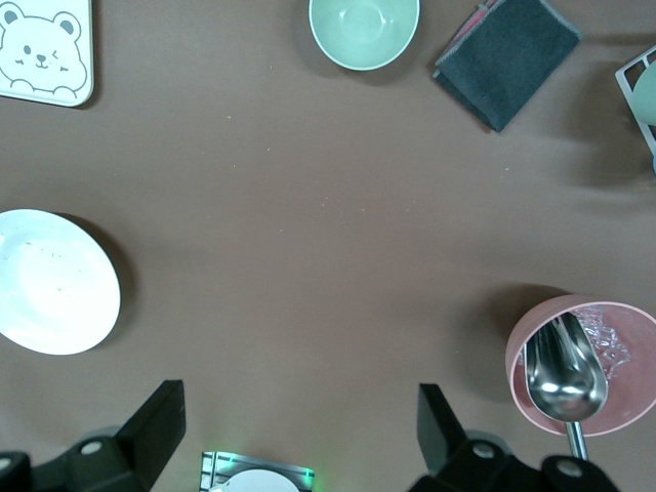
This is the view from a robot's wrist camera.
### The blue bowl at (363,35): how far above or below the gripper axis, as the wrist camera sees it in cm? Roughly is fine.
up: 28

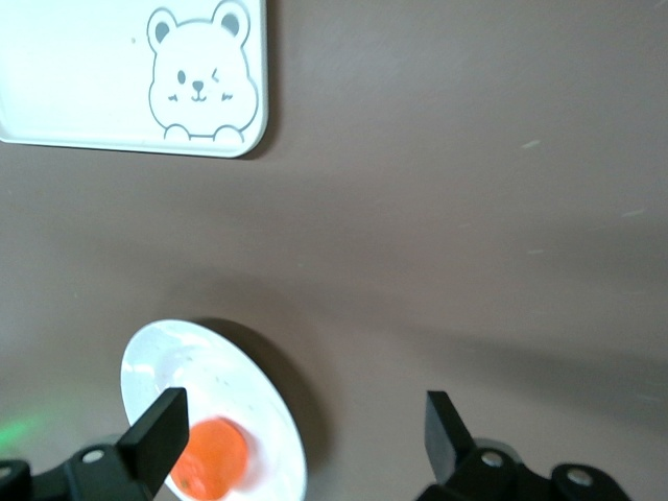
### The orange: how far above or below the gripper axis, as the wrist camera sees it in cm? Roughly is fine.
down: 16

